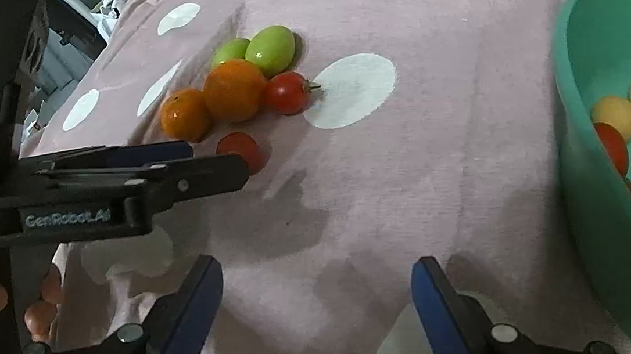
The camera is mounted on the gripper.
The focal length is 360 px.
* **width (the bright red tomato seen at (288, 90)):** 3.1 cm
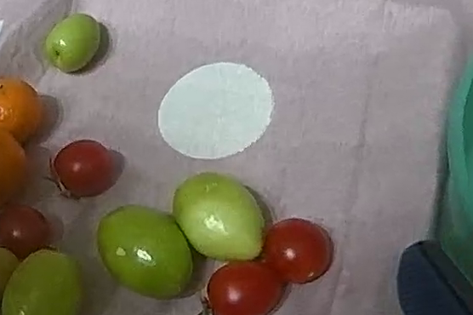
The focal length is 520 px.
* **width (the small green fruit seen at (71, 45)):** 4.2 cm
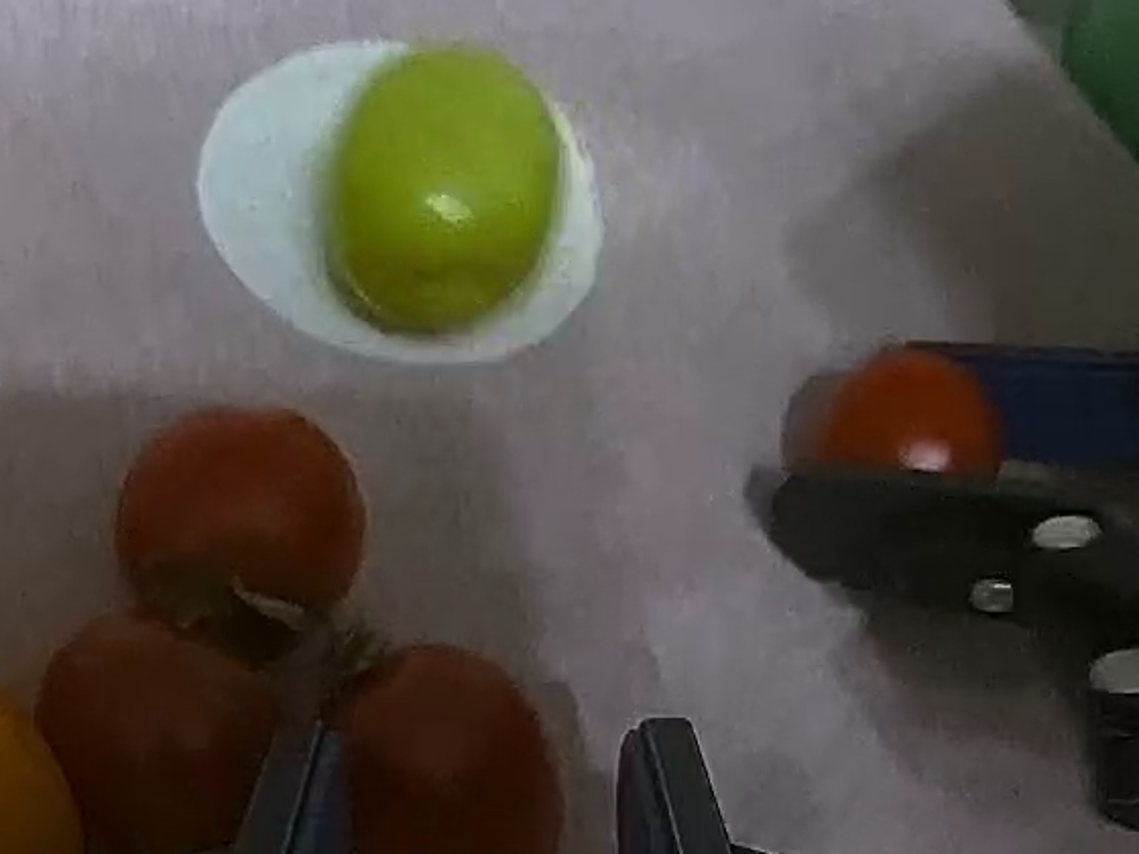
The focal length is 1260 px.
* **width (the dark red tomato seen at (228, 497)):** 2.9 cm
